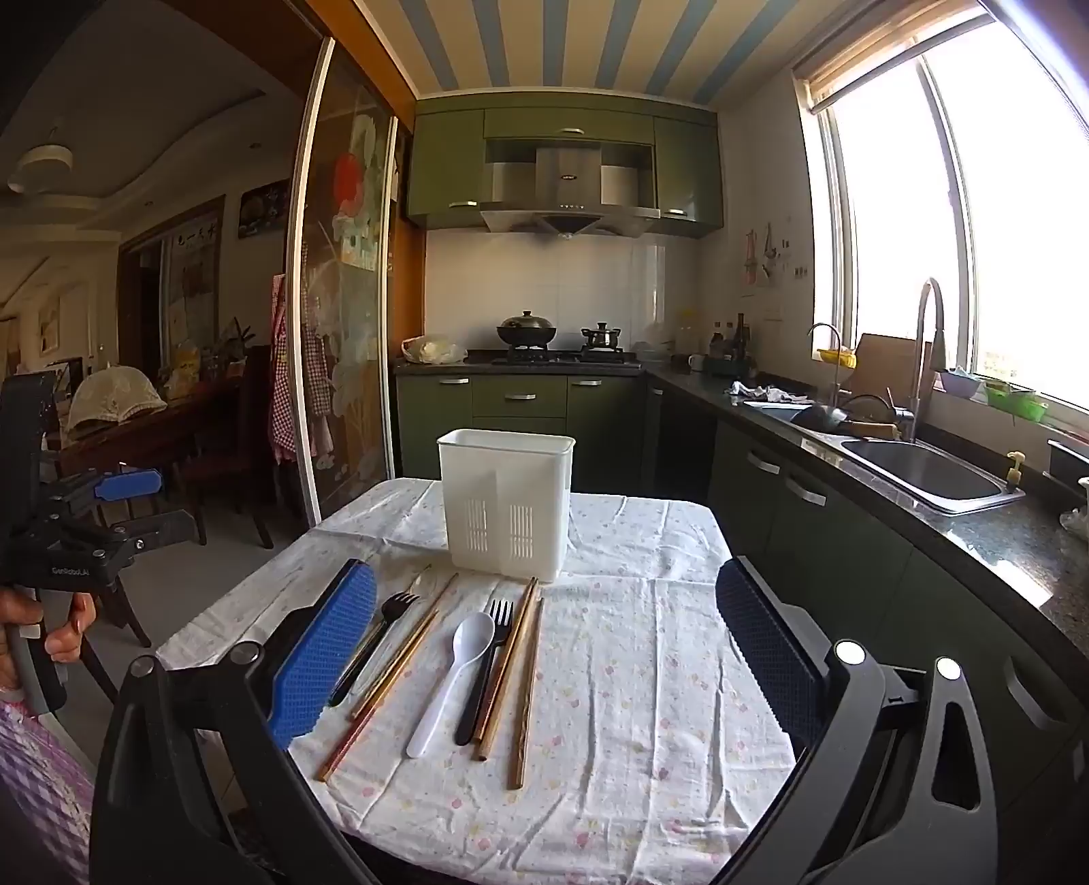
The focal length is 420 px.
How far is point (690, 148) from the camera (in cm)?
178.6
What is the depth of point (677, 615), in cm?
39.9
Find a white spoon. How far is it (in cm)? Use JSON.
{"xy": [474, 634], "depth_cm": 36.7}
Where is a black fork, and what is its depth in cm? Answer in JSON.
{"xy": [501, 610], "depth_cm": 40.6}
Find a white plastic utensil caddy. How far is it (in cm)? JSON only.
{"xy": [504, 483], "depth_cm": 43.3}
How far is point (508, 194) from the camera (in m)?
2.23
